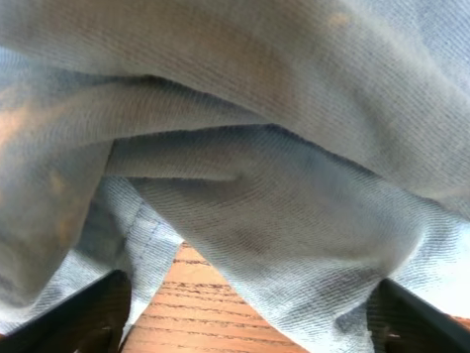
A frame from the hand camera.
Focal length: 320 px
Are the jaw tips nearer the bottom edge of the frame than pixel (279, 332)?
no
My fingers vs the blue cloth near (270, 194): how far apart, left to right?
0.006 m to the right
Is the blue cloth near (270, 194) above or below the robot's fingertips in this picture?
above
